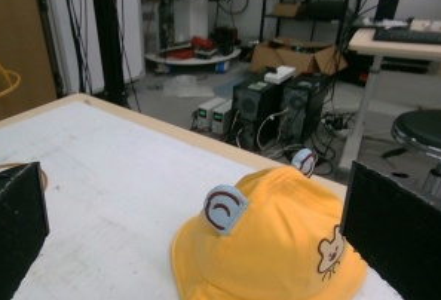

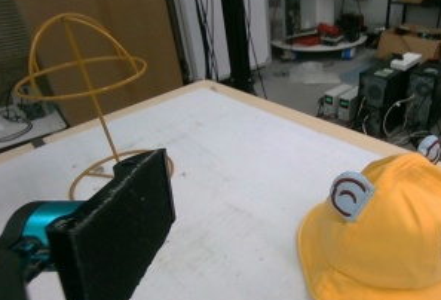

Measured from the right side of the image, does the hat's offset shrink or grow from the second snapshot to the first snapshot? grow
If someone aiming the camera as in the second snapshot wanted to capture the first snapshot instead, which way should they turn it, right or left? right
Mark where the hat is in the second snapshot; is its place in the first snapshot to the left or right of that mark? left
